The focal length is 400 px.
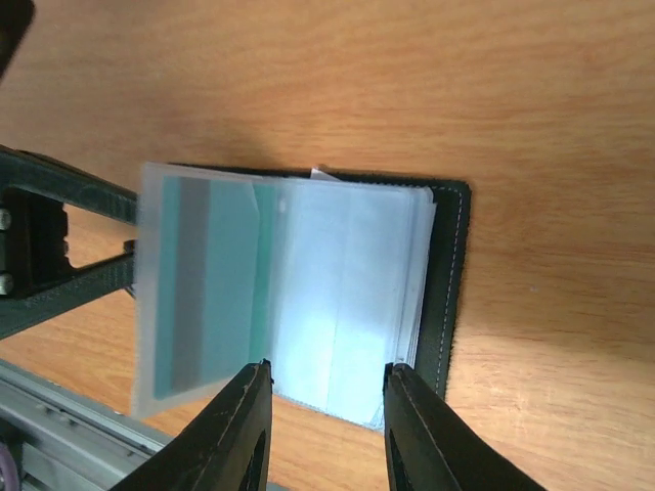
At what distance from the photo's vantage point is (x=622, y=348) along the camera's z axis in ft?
0.43

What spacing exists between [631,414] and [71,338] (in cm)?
30.1

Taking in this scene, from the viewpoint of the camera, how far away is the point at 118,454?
0.857ft

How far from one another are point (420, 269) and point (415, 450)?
0.268 feet

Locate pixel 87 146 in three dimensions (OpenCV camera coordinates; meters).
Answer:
(-0.147, -0.059, 0.247)

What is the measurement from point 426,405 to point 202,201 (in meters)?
0.11

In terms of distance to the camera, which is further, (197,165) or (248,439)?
(197,165)

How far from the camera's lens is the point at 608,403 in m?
0.13

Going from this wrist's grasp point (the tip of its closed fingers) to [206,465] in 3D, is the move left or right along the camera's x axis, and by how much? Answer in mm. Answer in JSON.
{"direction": "left", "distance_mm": 17}

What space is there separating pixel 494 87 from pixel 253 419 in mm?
135

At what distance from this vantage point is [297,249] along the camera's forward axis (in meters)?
0.17

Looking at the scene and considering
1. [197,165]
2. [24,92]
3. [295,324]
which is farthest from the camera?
[24,92]

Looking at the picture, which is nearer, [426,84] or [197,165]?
[426,84]

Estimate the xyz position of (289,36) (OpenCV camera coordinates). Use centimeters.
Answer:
(-1.6, -9.3, 18.0)

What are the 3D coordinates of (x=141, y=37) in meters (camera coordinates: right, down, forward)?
(-0.102, -0.114, 0.221)

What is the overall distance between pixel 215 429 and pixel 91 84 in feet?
0.82

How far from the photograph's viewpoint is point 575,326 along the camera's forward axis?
0.14m

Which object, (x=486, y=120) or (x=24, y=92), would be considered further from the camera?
(x=24, y=92)

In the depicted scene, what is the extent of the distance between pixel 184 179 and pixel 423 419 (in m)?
0.11

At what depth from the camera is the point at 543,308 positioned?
14.0cm

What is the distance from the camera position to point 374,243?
0.504 ft

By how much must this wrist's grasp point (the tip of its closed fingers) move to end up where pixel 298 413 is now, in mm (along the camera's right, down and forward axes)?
(-13, 46, 93)

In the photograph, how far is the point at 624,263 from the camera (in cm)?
12.9

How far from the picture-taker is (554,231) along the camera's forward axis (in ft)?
0.45

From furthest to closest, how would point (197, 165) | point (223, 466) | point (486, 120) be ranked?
point (197, 165)
point (486, 120)
point (223, 466)

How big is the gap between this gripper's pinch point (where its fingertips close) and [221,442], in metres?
0.04

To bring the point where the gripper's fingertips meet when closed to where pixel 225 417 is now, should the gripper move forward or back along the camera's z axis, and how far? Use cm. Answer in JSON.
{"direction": "back", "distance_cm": 2.8}
